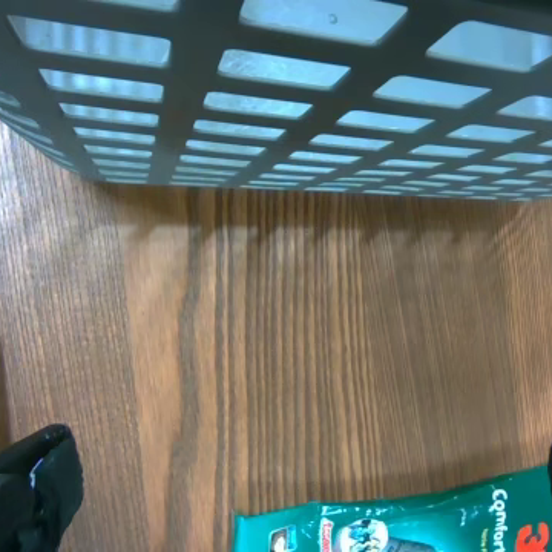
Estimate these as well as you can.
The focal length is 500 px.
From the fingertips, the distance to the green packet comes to 31 centimetres.
